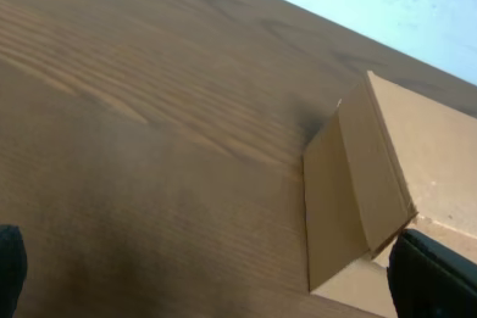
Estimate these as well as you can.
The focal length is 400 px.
Distance of the box at (412, 167) from the gripper fingertips, in centimetres? Answer in JSON. Answer: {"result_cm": 17.2}
